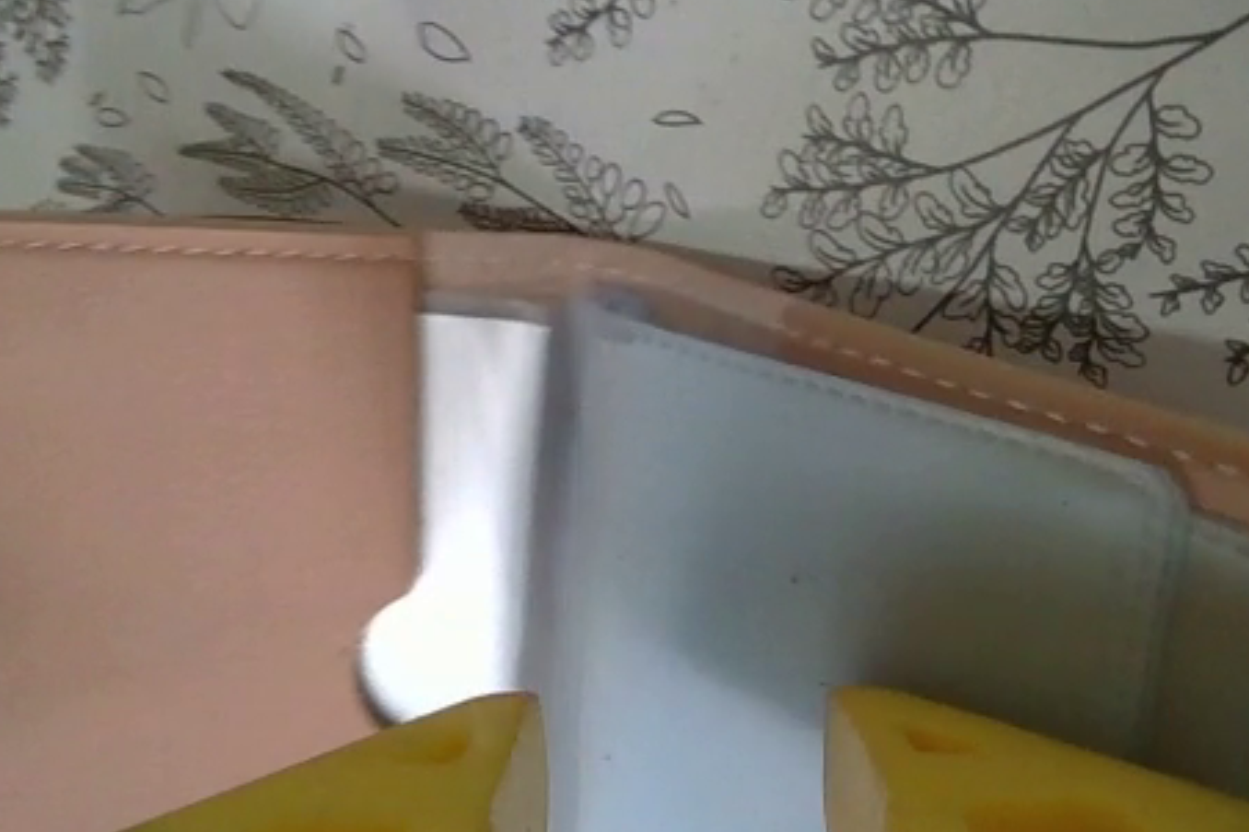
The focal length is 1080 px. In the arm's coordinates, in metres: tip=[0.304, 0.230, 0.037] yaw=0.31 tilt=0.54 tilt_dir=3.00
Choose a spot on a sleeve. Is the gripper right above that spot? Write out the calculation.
Sleeve: pixel (888, 529)
Where the gripper would land: (748, 674)
Gap right in the image ~ 0.013 m
Gap up in the image ~ 0.018 m
Image right, in the arm's axes = (cos(yaw), sin(yaw)) = (cos(0.31), sin(0.31)) = (0.952, 0.305)
Image up, in the arm's axes = (-sin(yaw), cos(yaw)) = (-0.305, 0.952)
Move = gap right * image right + gap up * image up = 0.013 * (0.952, 0.305) + 0.018 * (-0.305, 0.952) = (0.007, 0.021) m
Goal = tip + move = (0.304, 0.230) + (0.007, 0.021) = (0.311, 0.251) m
Distance to move = sqrt(0.007**2 + 0.021**2) = 0.022 m
Lined up (within 0.02 m)? 0.022 >= 0.02, so no
